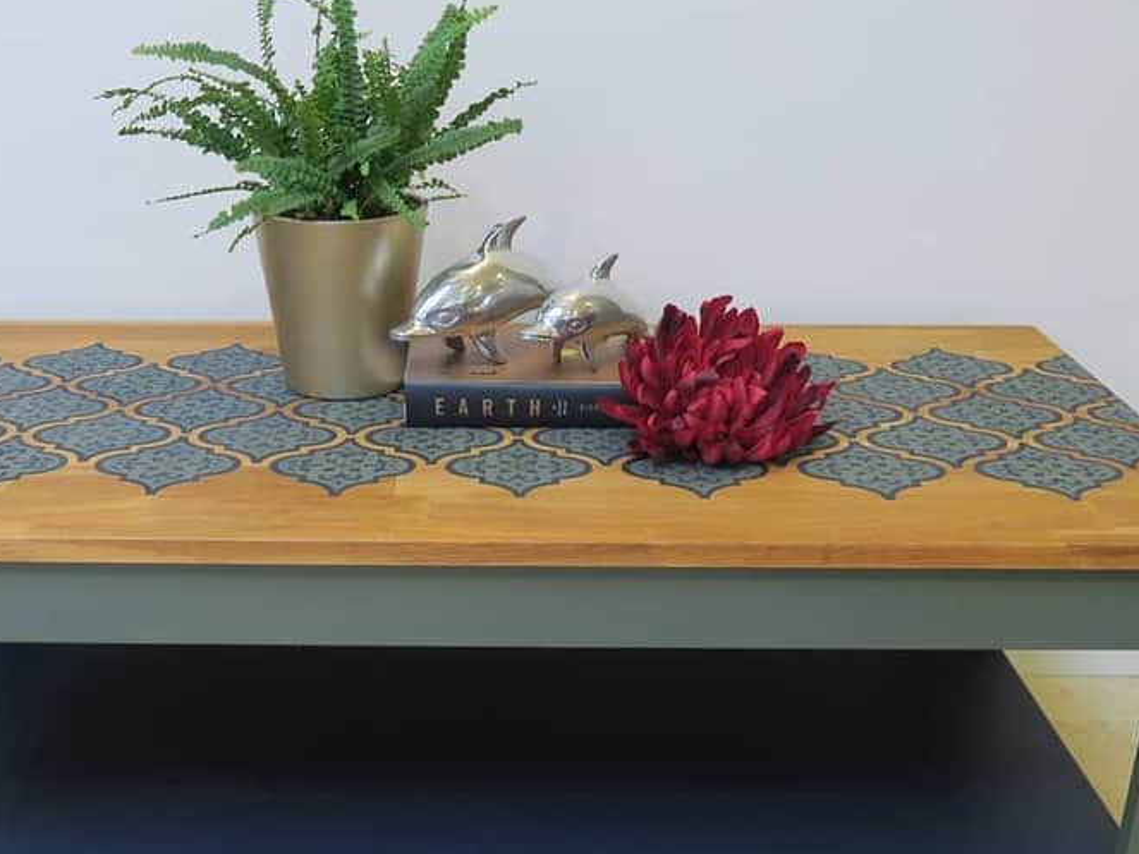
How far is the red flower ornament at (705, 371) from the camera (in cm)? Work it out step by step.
Edges: (605, 409), (826, 409)
Real span ≈ 18.7 cm
Apparent span = 826 - 605 = 221 px
Focal length ≈ 1440 px
Distance from the camera = focal length · real span / apparent span = 1440 · 18.7 / 221 = 121.8 cm
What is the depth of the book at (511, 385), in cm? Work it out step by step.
Edges: (403, 378), (620, 378)
Real span ≈ 19.5 cm
Apparent span = 620 - 403 = 217 px
Distance from the camera = focal length · real span / apparent span = 1440 · 19.5 / 217 = 129.4 cm
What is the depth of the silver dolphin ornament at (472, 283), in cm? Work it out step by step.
Edges: (520, 216), (409, 353)
Real span ≈ 16.0 cm
Apparent span = √((520 - 409)² + (353 - 216)²) = 176 px
Distance from the camera = focal length · real span / apparent span = 1440 · 16.0 / 176 = 130.9 cm
